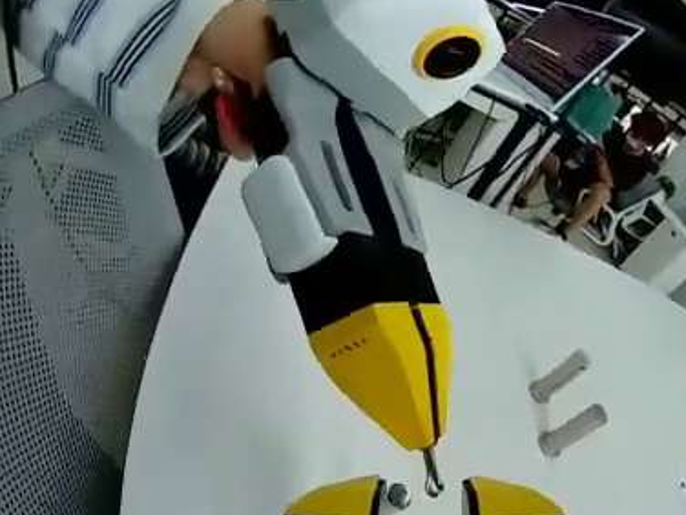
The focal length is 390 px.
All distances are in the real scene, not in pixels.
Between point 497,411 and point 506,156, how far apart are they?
68.4 centimetres

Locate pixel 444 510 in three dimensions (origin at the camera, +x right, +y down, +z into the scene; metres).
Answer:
(0.063, 0.169, 0.212)

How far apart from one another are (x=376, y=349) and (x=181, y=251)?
0.860ft

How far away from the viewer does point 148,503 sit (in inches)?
6.33

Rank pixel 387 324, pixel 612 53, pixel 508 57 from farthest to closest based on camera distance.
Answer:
pixel 508 57
pixel 612 53
pixel 387 324

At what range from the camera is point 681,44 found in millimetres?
1067

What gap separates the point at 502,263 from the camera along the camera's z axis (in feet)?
1.58

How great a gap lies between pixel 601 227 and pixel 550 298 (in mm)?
1940

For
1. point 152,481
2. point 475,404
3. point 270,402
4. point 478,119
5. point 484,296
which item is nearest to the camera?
point 152,481

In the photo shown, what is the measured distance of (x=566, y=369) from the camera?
0.967 ft

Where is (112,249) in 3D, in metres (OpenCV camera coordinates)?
(-0.162, -0.011, 0.235)

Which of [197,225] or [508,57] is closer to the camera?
[197,225]

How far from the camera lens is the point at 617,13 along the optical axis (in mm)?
1258

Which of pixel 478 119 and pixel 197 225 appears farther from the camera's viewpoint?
pixel 478 119

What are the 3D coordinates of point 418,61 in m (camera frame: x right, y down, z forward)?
(0.024, -0.071, 0.123)

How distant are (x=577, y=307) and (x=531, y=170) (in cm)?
181.0

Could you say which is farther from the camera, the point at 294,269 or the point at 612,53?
the point at 612,53

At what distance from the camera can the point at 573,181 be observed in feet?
6.43

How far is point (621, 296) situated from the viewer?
59.6 centimetres

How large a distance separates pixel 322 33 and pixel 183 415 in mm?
212

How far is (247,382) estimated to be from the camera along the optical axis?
0.792 feet

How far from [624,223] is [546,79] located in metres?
3.05

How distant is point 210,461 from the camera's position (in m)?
0.19
